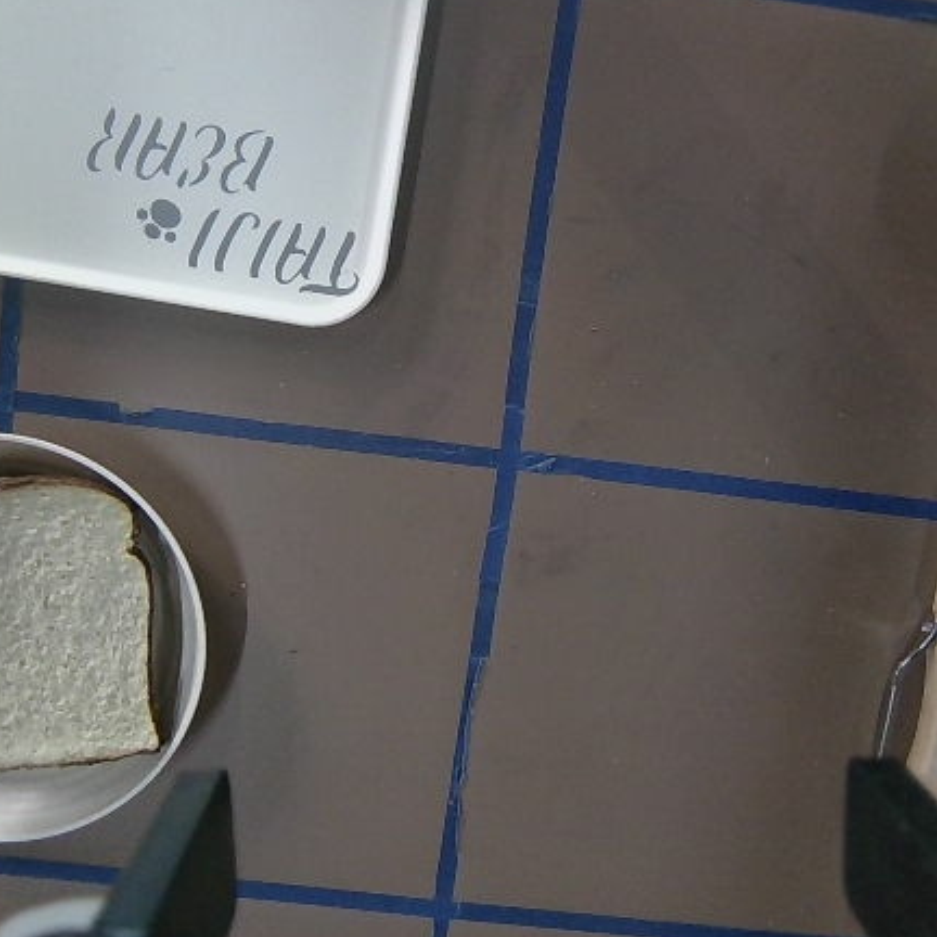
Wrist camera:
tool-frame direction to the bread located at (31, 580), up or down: down
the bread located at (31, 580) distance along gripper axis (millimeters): 298
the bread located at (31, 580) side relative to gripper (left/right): left
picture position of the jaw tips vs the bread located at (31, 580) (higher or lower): lower
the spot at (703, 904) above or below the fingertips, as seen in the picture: below
